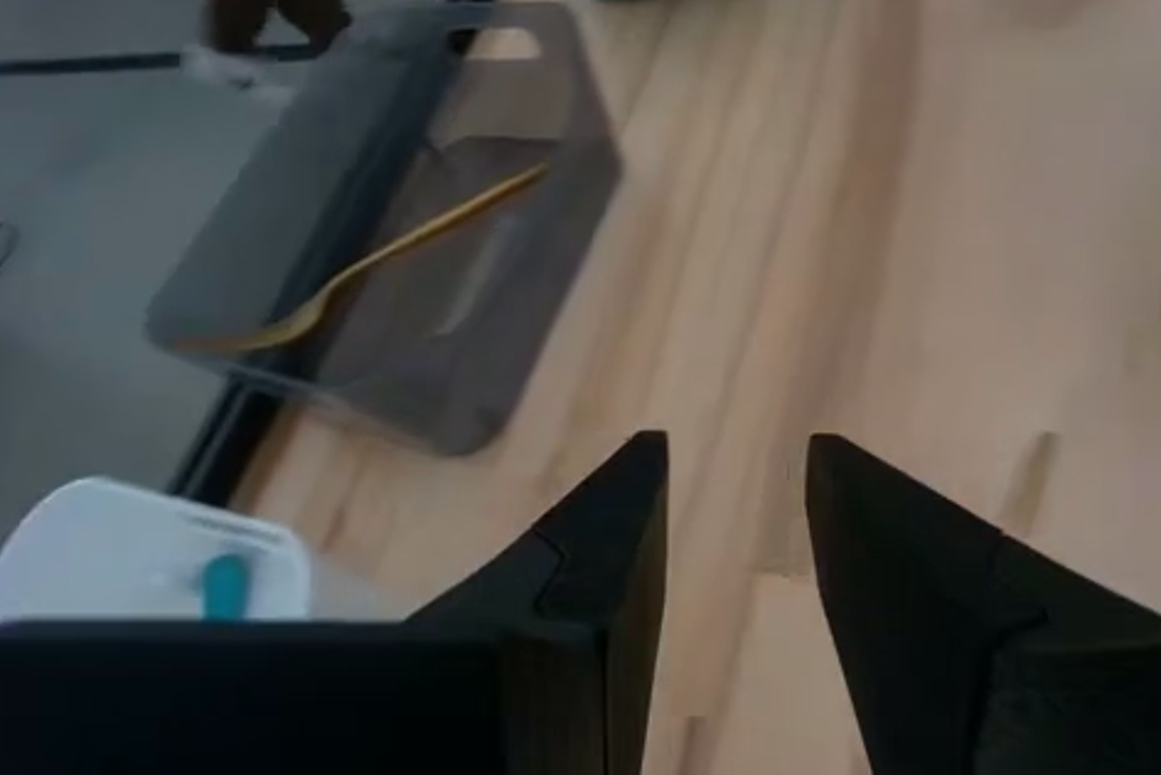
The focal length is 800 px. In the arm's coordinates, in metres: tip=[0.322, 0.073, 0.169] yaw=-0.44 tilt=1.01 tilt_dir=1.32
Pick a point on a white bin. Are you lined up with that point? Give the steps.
White bin: pixel (111, 549)
Spot straight below the gripper: (879, 722)
Error right in the image ~ -0.270 m
Error up in the image ~ 0.063 m
Image right, in the arm's axes = (cos(yaw), sin(yaw)) = (cos(-0.44), sin(-0.44)) = (0.905, -0.426)
Image up, in the arm's axes = (-sin(yaw), cos(yaw)) = (0.426, 0.905)
Move = error right * image right + error up * image up = -0.270 * (0.905, -0.426) + 0.063 * (0.426, 0.905) = (-0.218, 0.172) m
New position = tip + move = (0.322, 0.073) + (-0.218, 0.172) = (0.104, 0.245) m
Distance to move = sqrt((-0.218)**2 + 0.172**2) = 0.278 m
Lined up (within 0.02 m)? 0.278 >= 0.02, so no
